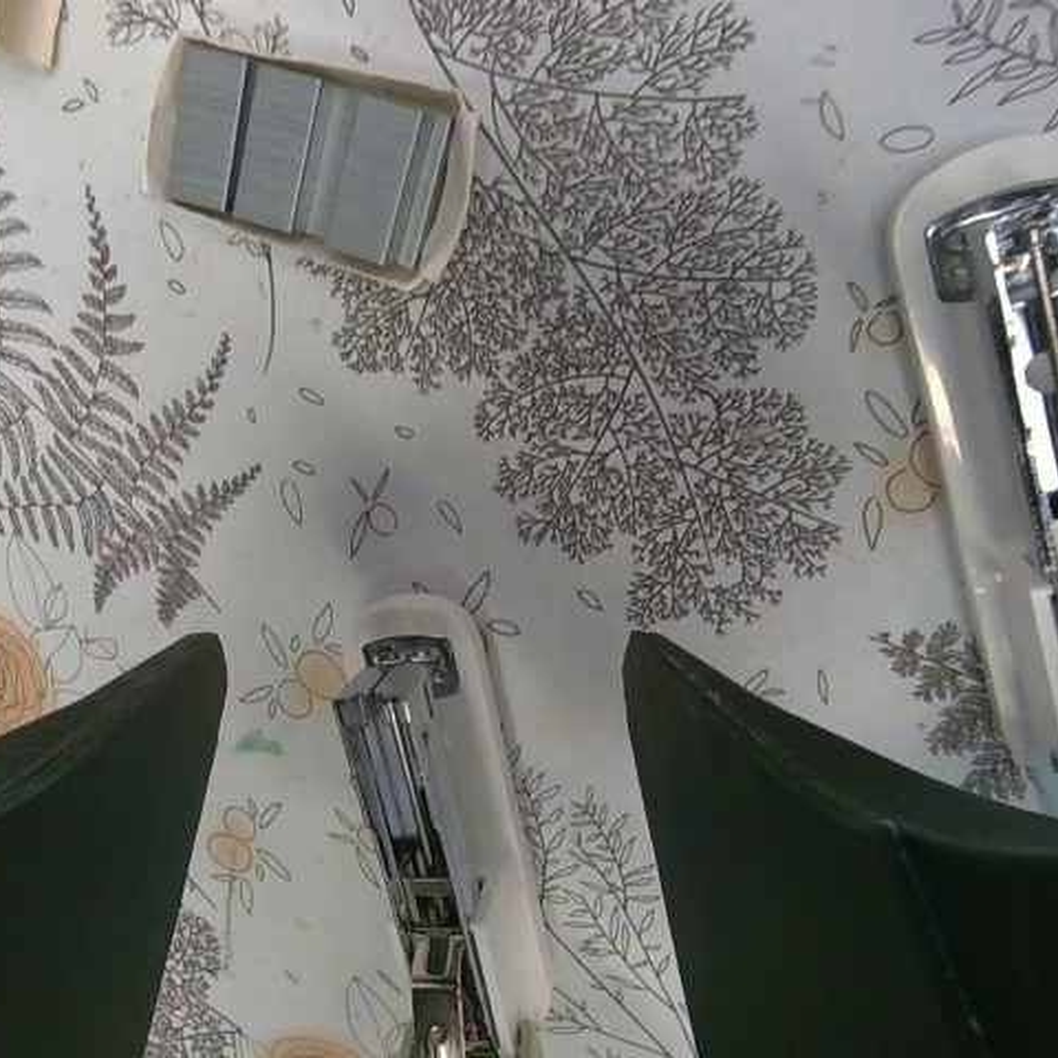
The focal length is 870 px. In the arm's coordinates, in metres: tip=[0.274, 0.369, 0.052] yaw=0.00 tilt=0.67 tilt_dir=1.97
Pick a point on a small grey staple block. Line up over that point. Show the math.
Small grey staple block: pixel (285, 93)
Where the gripper would land: (474, 589)
Error right in the image ≈ -0.032 m
Error up in the image ≈ 0.094 m
Image right, in the arm's axes = (cos(yaw), sin(yaw)) = (cos(0.00), sin(0.00)) = (1.000, 0.000)
Image up, in the arm's axes = (-sin(yaw), cos(yaw)) = (0.000, 1.000)
Move = error right × image right + error up × image up = -0.032 × (1.000, 0.000) + 0.094 × (0.000, 1.000) = (-0.032, 0.094) m
New position = tip + move = (0.274, 0.369) + (-0.032, 0.094) = (0.242, 0.463) m
Distance to move = √((-0.032)² + 0.094²) = 0.099 m
Lined up before the move (within 0.02 m)? 0.099 ≥ 0.02, so no
